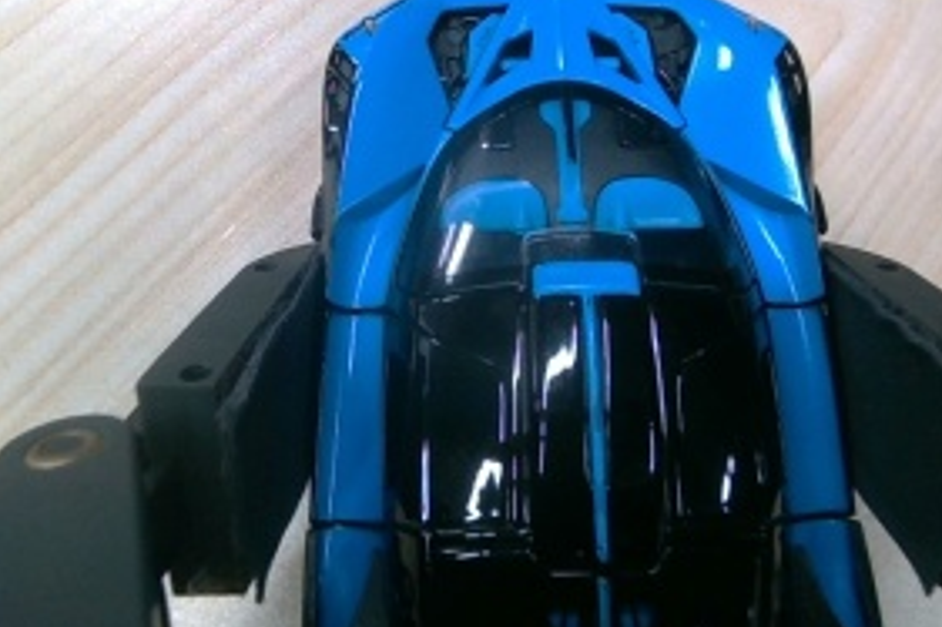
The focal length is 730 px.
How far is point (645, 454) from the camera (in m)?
0.071
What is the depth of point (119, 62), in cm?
13.0
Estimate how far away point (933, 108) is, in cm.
12.6
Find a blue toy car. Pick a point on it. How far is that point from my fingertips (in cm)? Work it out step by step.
Where the fingertips would meet: at (555, 293), depth ≈ 11.4 cm
Blue toy car: at (584, 491), depth ≈ 7.0 cm
Ahead = object depth - fingertip depth = 7.0 - 11.4 = -4.4 cm
Right of the fingertips ≈ -0.1 cm
Down from the fingertips ≈ 1.6 cm
Straight-line distance = sqrt(ahead^2 + right^2 + down^2) = sqrt((-4.4)^2 + (-0.1)^2 + 1.6^2) = 4.7 cm
